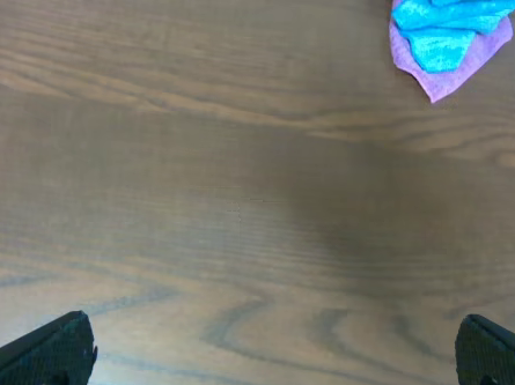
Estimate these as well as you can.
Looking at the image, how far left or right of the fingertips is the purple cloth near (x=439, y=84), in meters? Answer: 0.200 meters right to line up with the purple cloth near (x=439, y=84).
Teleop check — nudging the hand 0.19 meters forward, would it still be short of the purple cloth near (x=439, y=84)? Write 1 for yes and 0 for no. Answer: 1
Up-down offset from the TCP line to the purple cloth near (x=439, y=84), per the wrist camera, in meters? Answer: Approximately 0.018 meters up.
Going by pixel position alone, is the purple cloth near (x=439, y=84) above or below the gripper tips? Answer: In the photo, the purple cloth near (x=439, y=84) is above the gripper tips.
